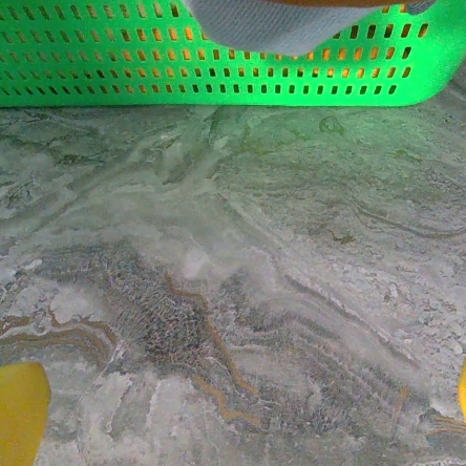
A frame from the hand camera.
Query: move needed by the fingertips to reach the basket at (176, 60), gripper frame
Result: 1.4 in to the left / 2.3 in up / 5.9 in forward
